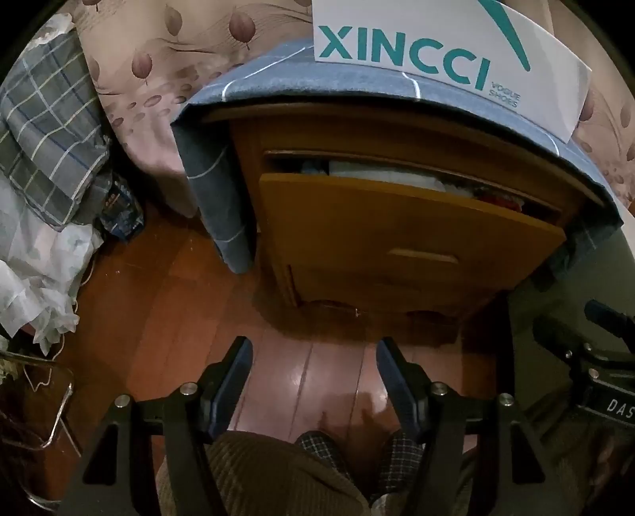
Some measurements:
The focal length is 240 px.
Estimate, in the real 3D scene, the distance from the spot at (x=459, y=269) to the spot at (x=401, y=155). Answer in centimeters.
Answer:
Straight line: 22.3 centimeters.
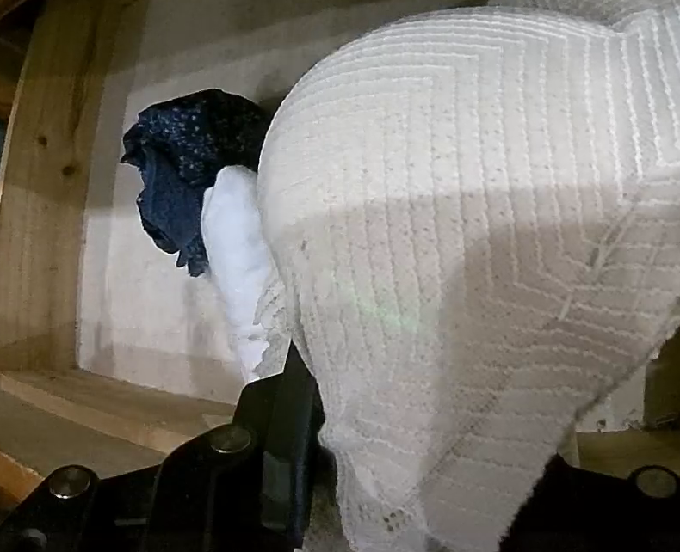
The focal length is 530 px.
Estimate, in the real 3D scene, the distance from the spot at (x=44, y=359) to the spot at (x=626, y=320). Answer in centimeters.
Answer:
Straight line: 33.3 centimeters.
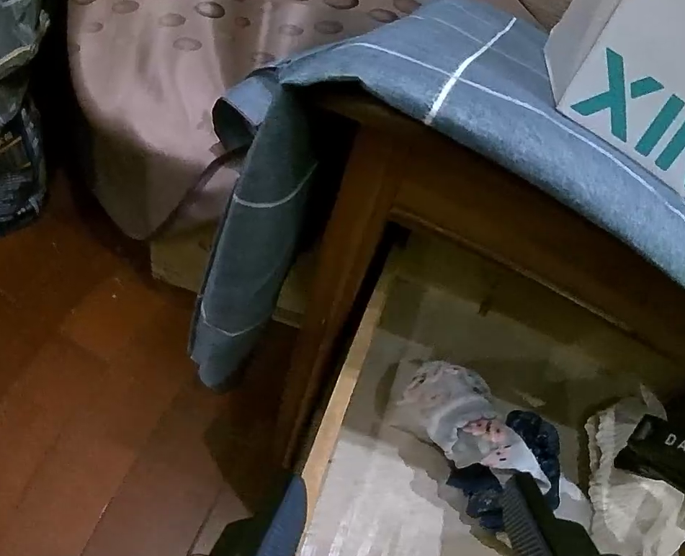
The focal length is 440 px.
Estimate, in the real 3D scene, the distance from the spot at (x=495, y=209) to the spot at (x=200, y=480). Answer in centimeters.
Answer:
Straight line: 46.0 centimeters.
